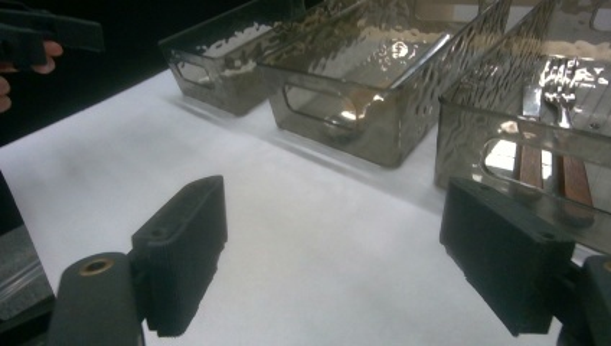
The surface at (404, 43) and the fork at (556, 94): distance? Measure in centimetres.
roughly 21.1 centimetres
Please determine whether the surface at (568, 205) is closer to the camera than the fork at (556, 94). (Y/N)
Y
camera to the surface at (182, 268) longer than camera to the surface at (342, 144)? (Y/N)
N
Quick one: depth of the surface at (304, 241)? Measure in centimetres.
roughly 23.0 centimetres
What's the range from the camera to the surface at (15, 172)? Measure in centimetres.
roughly 38.7 centimetres
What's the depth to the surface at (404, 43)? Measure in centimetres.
roughly 45.0 centimetres
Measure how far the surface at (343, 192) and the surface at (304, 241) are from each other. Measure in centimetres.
roughly 5.5 centimetres
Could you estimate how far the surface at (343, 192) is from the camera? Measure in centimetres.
roughly 26.0 centimetres
